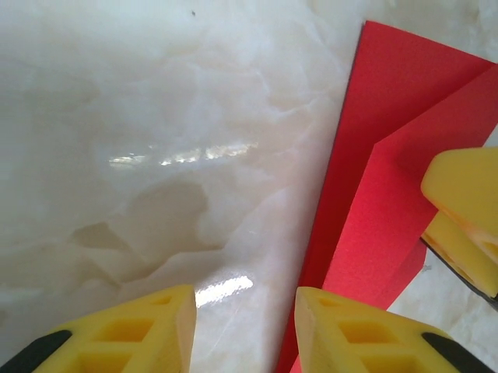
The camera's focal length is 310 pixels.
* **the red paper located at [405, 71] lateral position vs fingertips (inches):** right by 2.7
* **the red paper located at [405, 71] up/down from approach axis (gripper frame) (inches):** up by 2.4
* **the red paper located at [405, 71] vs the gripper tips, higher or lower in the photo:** higher
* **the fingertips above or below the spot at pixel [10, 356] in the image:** above
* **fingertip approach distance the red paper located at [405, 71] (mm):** 71
